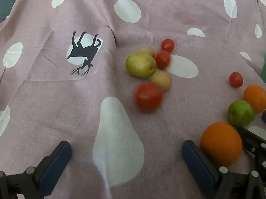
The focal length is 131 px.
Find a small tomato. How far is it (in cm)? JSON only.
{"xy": [235, 80], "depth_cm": 15.5}
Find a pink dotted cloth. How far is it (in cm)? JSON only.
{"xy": [63, 104], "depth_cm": 14.2}
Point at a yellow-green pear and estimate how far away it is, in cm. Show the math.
Pixel: (141, 65)
Endpoints: (126, 59), (156, 69)
Size in the image = sqrt((156 - 126)^2 + (69 - 59)^2) = 32 px
True size ≈ 4.2 cm
Distance = focal length * true size / size in the image = 131 * 4.2 / 32 = 17.2 cm
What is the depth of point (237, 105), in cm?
11.0
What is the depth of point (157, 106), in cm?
12.9
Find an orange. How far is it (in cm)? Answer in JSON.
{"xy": [221, 144], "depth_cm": 7.7}
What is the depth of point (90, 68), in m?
0.181
